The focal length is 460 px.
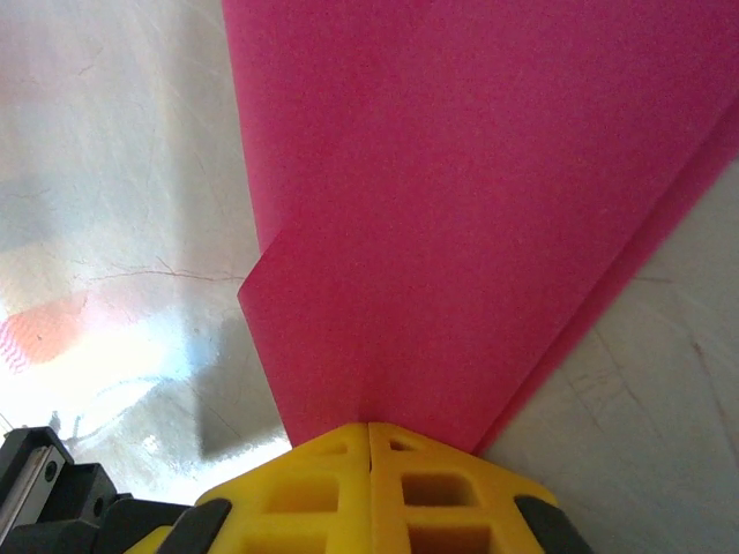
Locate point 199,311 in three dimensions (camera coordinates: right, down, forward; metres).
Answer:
(-0.044, 0.009, 0.120)

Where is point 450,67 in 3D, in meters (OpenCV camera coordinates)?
(0.011, -0.026, 0.055)

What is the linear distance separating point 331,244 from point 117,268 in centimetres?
9.8

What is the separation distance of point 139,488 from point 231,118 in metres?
0.219

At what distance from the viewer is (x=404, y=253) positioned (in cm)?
7.0

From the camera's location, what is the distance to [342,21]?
0.203ft

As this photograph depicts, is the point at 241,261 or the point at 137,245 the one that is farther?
the point at 137,245

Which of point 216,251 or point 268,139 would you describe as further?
point 216,251

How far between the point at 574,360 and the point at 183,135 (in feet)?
0.282

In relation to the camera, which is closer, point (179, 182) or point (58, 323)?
point (179, 182)

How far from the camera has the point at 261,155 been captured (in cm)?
8.2

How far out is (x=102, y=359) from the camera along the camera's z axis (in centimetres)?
18.6

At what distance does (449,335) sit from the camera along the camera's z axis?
0.231 feet

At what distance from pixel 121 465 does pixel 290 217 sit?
0.217 metres

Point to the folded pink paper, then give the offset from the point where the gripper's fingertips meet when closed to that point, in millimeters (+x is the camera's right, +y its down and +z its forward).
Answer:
(462, 173), offset (11, -49, -33)

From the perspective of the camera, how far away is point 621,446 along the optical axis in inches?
2.41

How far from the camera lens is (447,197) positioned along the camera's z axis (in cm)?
6.2

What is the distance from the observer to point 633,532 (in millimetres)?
65
